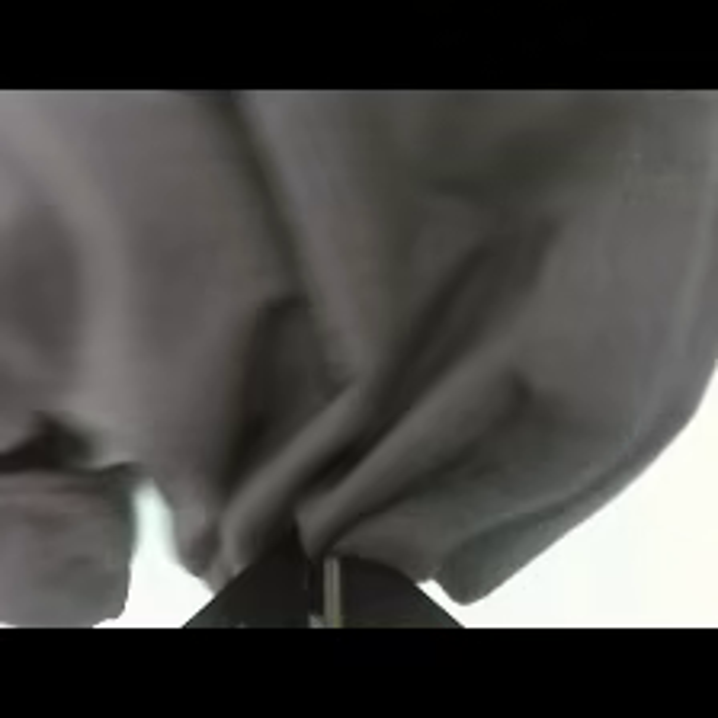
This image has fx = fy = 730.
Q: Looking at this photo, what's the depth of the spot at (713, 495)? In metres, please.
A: 0.176
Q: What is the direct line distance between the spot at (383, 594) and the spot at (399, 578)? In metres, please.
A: 0.013
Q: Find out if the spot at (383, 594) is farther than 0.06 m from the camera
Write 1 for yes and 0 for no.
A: 1
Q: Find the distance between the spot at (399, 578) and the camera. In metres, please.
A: 0.155
